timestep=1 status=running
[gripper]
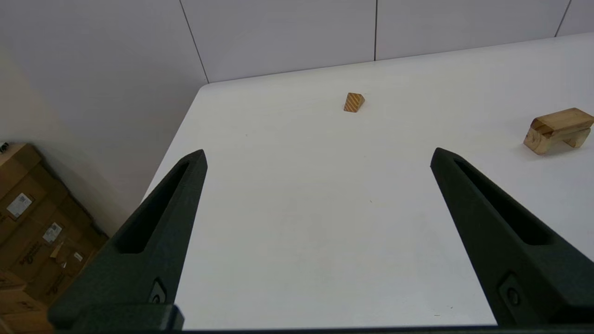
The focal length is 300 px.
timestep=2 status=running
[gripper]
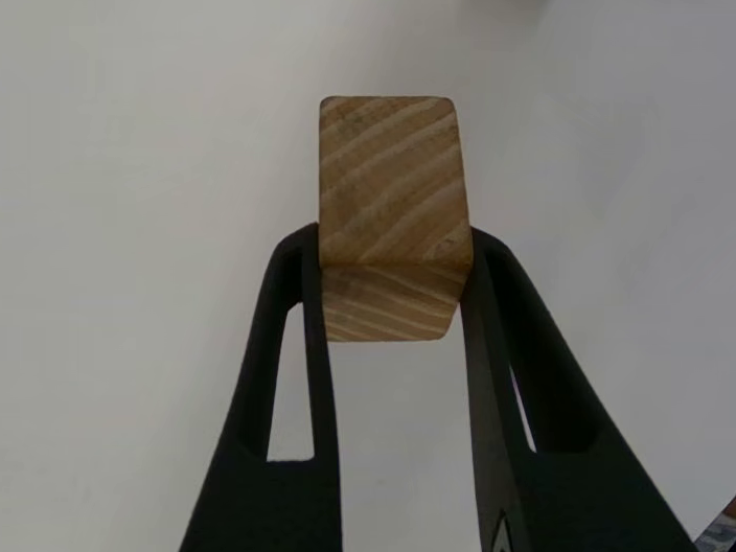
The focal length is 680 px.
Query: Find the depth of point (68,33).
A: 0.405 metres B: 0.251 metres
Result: B
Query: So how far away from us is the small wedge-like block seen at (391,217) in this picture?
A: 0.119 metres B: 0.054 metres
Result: A
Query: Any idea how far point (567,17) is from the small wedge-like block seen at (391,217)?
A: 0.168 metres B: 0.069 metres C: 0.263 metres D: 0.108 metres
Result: A
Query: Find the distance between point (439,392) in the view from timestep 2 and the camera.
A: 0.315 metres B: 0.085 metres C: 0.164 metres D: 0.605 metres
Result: A
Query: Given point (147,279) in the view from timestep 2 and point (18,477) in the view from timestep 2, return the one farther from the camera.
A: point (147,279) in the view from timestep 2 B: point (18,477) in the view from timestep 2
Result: B
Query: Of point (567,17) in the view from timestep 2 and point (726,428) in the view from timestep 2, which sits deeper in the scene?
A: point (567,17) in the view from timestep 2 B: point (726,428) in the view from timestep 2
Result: B
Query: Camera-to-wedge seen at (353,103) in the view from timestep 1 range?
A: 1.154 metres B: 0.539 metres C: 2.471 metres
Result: B
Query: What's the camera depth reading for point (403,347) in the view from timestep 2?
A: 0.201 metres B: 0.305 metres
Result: B
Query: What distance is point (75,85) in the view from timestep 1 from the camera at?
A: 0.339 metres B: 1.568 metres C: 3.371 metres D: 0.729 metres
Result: D
